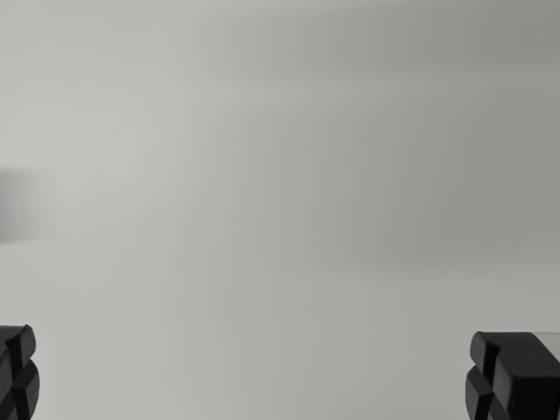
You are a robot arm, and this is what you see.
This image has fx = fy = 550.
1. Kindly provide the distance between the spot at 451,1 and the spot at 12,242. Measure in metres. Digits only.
0.395
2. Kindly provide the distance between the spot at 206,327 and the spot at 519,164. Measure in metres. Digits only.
0.290
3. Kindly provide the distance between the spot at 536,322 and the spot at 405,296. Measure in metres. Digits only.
0.114
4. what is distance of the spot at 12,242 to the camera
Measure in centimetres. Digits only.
45.0
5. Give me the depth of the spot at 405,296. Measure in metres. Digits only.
0.468
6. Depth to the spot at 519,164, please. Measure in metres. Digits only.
0.441
